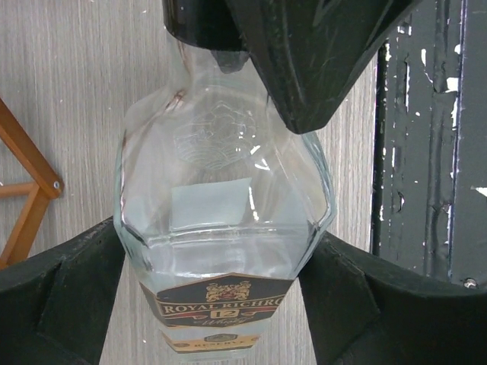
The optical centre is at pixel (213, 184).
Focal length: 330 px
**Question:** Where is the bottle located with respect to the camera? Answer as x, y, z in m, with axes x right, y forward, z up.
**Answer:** (0.003, 0.088, -0.008)

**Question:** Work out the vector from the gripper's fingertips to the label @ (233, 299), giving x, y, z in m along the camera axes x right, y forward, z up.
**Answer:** (0.009, -0.037, -0.021)

